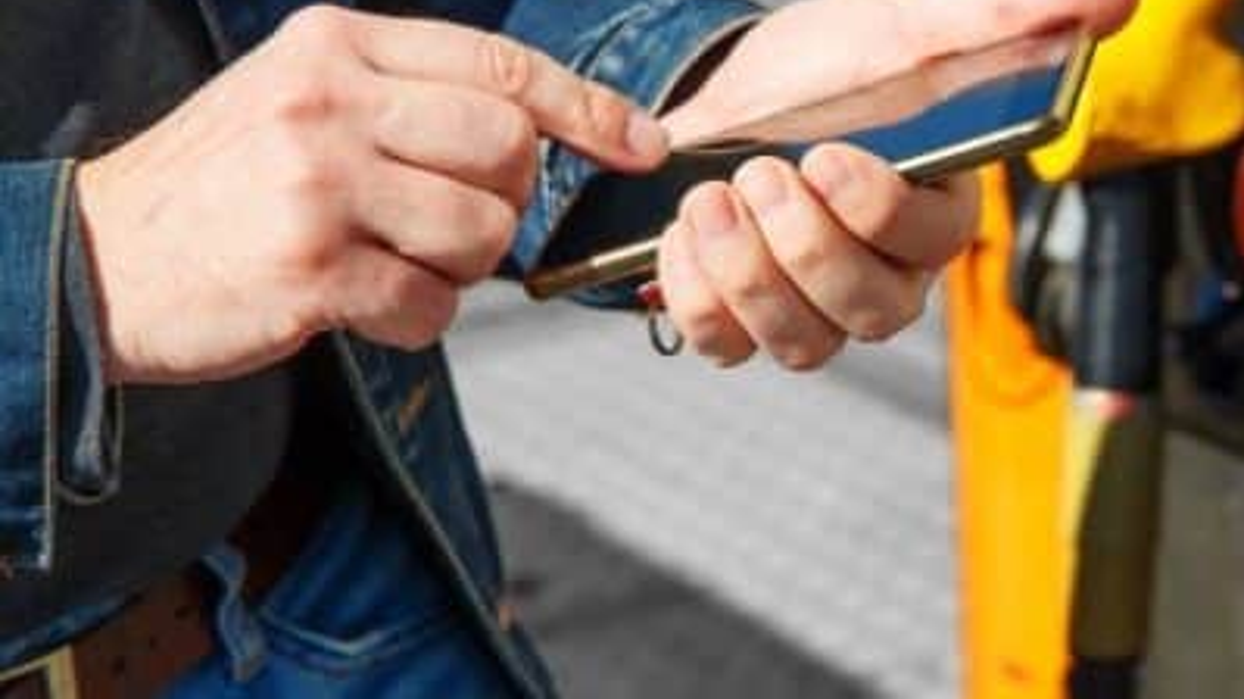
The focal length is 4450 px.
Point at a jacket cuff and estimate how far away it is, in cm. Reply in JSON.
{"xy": [85, 379], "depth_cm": 128.1}
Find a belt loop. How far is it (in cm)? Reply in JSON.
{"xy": [235, 613], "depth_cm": 147.9}
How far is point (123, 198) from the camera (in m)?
1.26
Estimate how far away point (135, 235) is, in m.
1.26
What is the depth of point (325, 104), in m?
1.22
